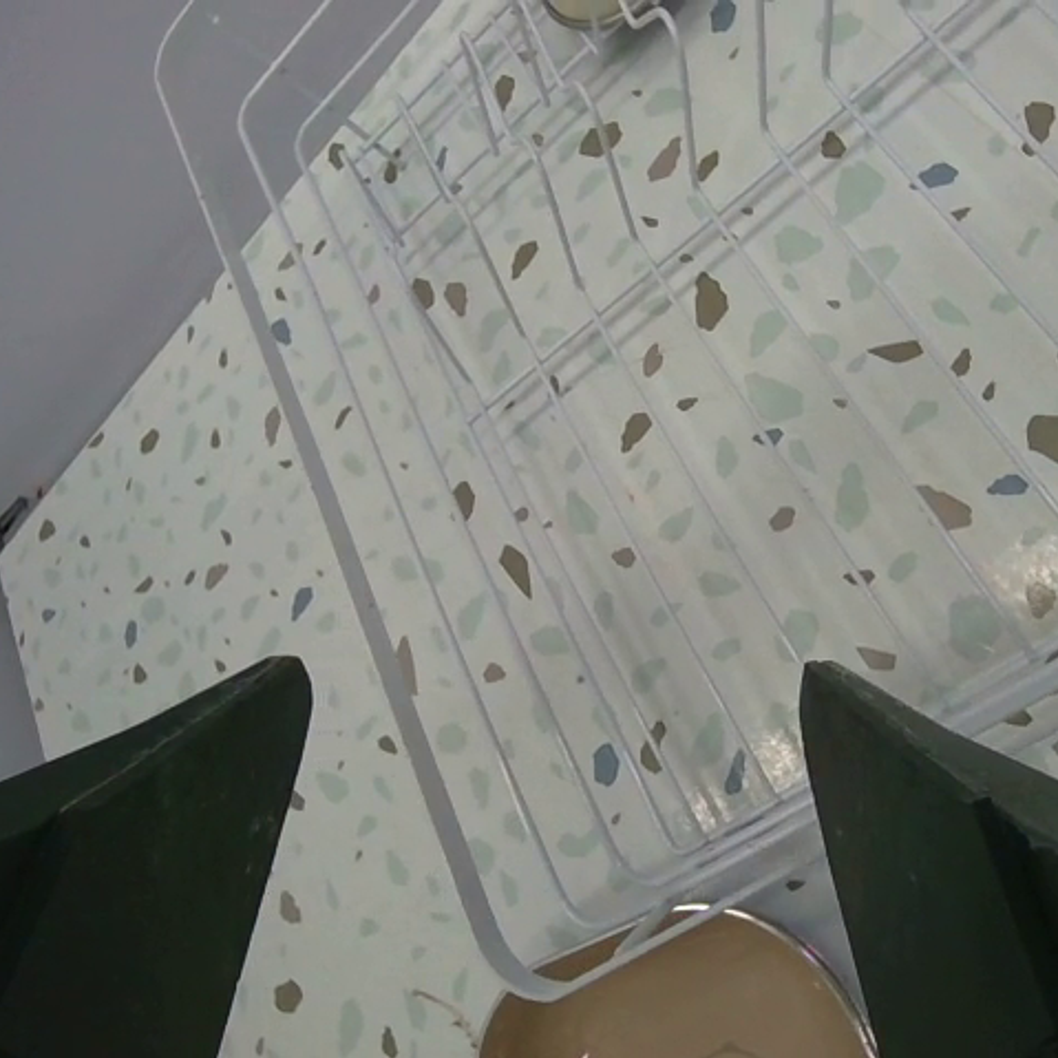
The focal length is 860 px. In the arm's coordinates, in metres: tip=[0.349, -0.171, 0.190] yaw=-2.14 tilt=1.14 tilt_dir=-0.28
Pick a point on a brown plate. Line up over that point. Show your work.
Brown plate: pixel (729, 992)
Spot straight below the gripper: (840, 700)
Gap right in the picture ≈ -0.041 m
Gap up in the picture ≈ -0.097 m
Picture right, in the arm's axes = (cos(yaw), sin(yaw)) = (cos(-2.14), sin(-2.14)) = (-0.539, -0.842)
Picture up, in the arm's axes = (-sin(yaw), cos(yaw)) = (0.842, -0.539)
Move = gap right × picture right + gap up × picture up = -0.041 × (-0.539, -0.842) + (-0.097) × (0.842, -0.539) = (-0.060, 0.087) m
Goal = tip + move = (0.349, -0.171) + (-0.060, 0.087) = (0.289, -0.084) m
Length of the move = √((-0.060)² + 0.087²) = 0.106 m
Already lined up (within 0.02 m)? 0.106 ≥ 0.02, so no
